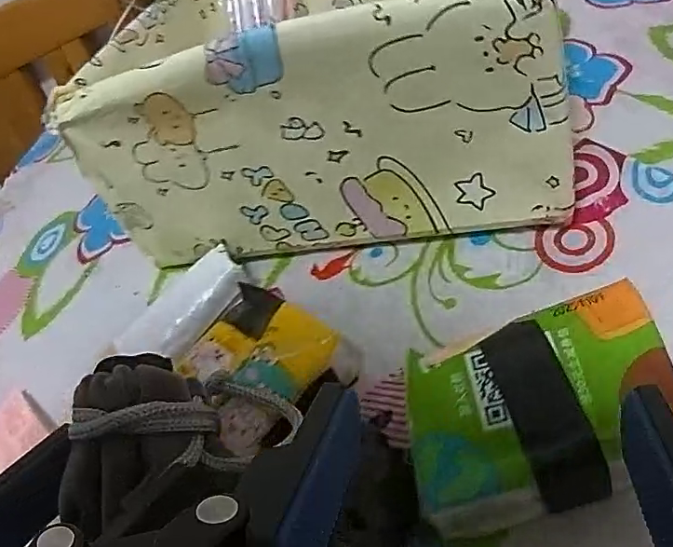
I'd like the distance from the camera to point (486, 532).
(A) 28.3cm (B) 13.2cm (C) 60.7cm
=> (B) 13.2cm
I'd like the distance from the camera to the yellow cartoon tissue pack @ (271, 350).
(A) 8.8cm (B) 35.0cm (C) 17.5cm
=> (C) 17.5cm
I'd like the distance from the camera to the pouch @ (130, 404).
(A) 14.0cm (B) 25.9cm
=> (A) 14.0cm
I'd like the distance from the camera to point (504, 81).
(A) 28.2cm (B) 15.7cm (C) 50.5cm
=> (B) 15.7cm
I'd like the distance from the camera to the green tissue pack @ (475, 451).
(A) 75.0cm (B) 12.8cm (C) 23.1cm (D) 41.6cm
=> (B) 12.8cm
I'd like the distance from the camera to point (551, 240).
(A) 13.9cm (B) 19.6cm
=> (B) 19.6cm
